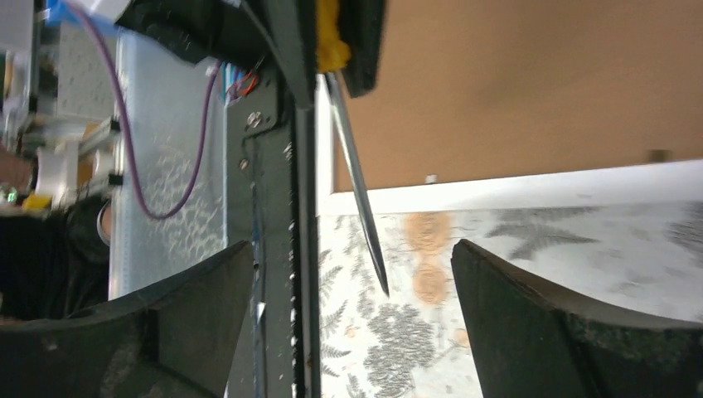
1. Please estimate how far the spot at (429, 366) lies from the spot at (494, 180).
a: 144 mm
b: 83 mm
a
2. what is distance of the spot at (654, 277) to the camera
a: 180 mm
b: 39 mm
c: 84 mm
a
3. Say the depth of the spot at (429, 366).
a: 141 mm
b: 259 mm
b
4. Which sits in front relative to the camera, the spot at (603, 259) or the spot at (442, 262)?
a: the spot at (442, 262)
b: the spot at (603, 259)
b
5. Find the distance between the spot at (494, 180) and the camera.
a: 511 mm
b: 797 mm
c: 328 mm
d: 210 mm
d
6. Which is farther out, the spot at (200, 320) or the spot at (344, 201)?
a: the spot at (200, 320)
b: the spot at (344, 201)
b
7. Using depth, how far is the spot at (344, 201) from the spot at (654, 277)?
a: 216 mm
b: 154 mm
a
